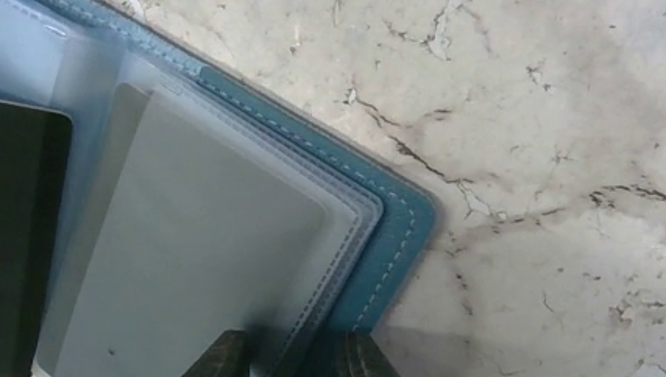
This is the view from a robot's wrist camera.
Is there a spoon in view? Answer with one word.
No
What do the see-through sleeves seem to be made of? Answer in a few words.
Clear plastic
Q: distance between the grey credit card located at <192, 250> and the spot at <322, 229> (inches)?
1.2
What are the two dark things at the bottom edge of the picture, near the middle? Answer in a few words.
The gripper's fingertips
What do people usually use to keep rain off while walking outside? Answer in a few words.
An umbrella or raincoat
What distance separates the spot at <512, 116> from the camera (inches)?
5.0
